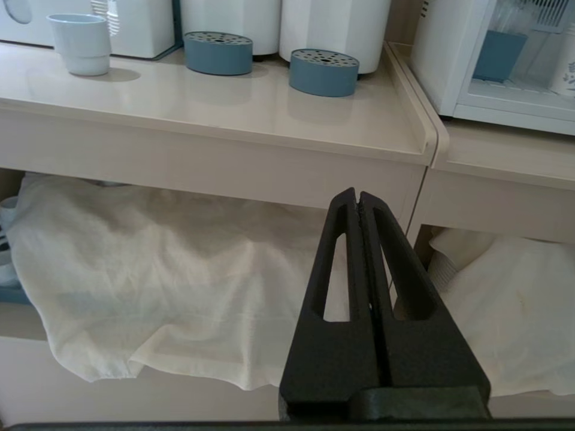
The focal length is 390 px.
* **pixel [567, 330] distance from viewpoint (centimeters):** 72.9
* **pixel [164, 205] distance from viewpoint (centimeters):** 82.9
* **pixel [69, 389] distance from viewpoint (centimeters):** 89.2
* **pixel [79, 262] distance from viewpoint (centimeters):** 80.7
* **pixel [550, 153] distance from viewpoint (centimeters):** 54.1
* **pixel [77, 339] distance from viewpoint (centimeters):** 80.3
